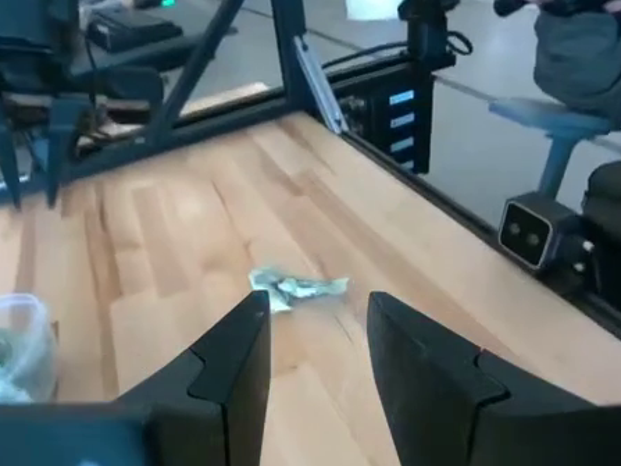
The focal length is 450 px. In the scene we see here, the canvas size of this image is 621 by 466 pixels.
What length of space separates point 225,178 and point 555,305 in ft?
1.199

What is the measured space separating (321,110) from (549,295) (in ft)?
1.270

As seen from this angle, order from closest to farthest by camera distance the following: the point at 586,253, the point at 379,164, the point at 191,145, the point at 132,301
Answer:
the point at 586,253
the point at 132,301
the point at 379,164
the point at 191,145

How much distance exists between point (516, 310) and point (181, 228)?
319mm

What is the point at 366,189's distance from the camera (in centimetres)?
48.6

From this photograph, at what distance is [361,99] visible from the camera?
71.0 cm

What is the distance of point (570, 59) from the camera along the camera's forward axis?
487 mm

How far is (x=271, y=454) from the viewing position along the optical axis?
10.45 inches

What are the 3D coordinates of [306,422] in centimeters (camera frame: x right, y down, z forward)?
(-0.3, 11.7, 28.0)

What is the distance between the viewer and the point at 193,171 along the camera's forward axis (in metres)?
0.562

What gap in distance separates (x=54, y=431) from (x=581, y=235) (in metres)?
0.367

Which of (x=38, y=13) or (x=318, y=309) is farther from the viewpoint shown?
(x=318, y=309)

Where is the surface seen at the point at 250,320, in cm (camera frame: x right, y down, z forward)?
(-1.2, 1.7, 8.6)

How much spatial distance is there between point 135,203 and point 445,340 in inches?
19.46

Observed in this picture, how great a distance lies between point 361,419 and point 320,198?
0.256m

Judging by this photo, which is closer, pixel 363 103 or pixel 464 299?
pixel 464 299

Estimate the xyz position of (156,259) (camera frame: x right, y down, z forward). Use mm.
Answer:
(-150, 26, 428)

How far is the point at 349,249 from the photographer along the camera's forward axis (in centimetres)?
40.9

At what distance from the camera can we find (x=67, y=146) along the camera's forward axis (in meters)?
0.307

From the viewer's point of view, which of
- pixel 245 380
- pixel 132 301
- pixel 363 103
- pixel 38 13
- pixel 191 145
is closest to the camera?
pixel 245 380

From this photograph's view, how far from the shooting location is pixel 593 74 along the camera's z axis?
491 millimetres

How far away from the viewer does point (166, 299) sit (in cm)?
38.2

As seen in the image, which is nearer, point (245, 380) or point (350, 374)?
point (245, 380)
